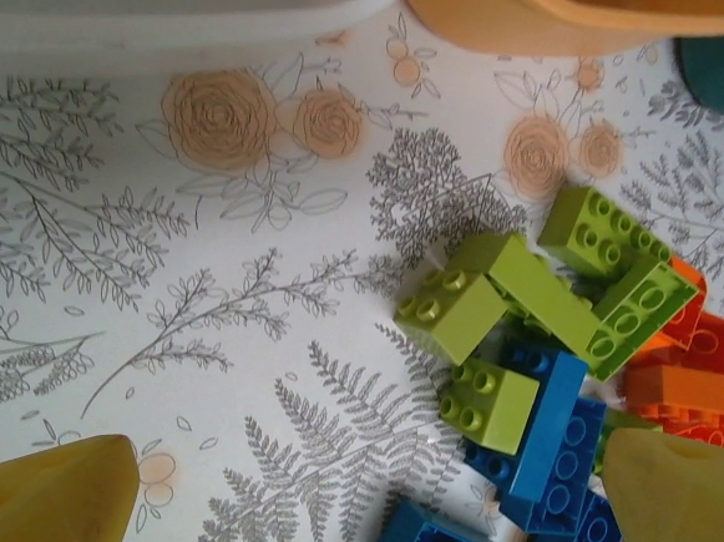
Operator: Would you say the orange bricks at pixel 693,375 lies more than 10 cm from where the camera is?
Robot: yes
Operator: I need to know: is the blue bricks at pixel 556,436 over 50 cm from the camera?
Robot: no
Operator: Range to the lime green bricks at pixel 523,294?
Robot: around 19.4 cm
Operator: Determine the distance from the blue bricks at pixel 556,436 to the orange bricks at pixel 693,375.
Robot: around 8.6 cm
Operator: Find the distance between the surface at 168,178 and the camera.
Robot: around 17.1 cm
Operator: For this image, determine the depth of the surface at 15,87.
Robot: around 15.2 cm
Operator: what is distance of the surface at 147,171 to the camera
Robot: around 16.8 cm
